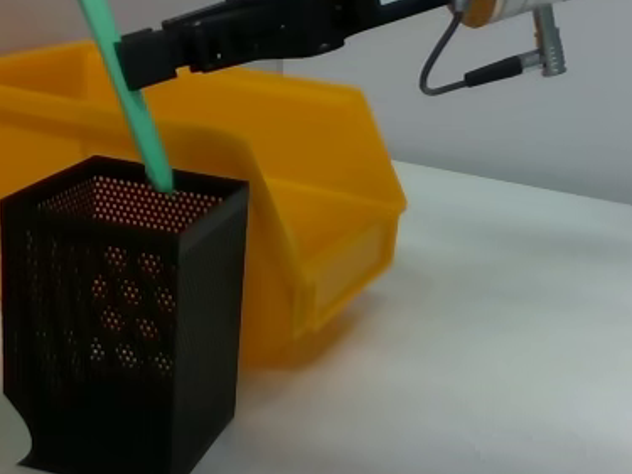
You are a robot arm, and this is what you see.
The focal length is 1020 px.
viewer distance to the surface at column 449, row 457 (millimeters) ... 443
viewer distance to the surface at column 29, row 412 (millimeters) ... 400
viewer distance to the surface at column 531, row 446 (millimeters) ... 458
viewer distance to the surface at column 560, row 282 (millimeters) ... 652
viewer distance to the surface at column 622, row 397 (millimeters) ... 512
viewer distance to the surface at column 250, row 21 (millimeters) ... 367
